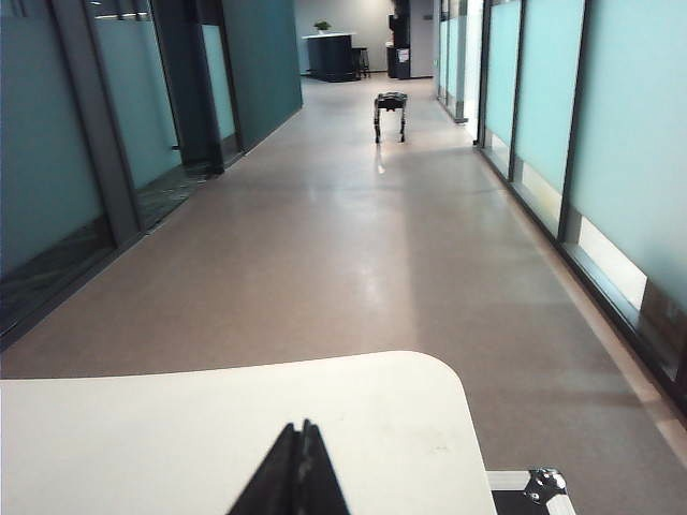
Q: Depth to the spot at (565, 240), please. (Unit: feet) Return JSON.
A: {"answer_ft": 7.0}
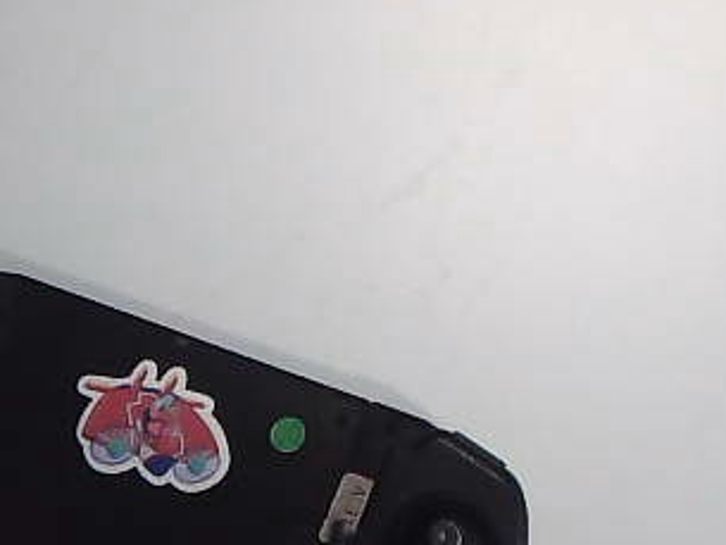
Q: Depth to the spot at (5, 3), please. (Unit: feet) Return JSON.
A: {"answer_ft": 1.3}
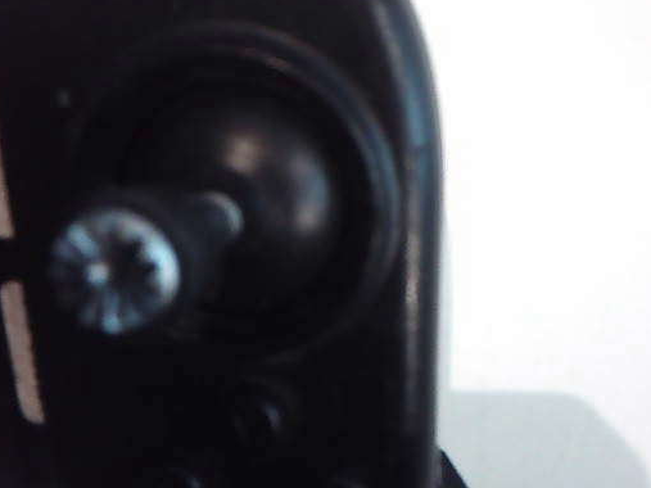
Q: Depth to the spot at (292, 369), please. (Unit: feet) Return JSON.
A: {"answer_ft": 0.2}
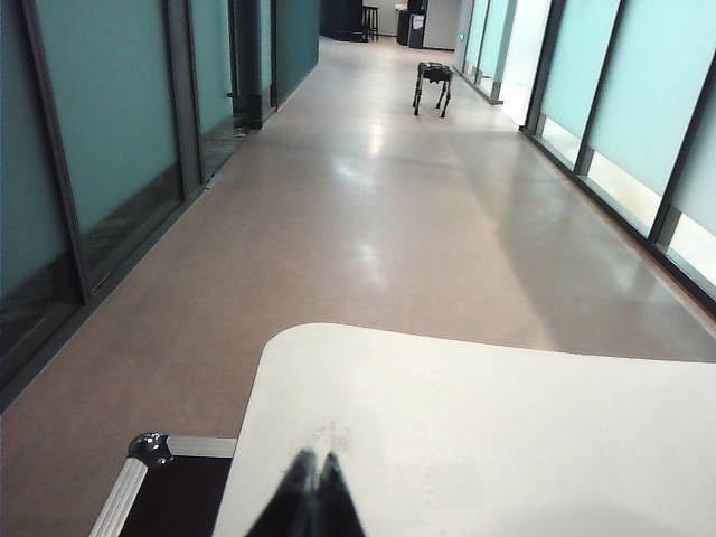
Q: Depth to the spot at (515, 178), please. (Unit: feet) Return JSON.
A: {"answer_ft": 10.2}
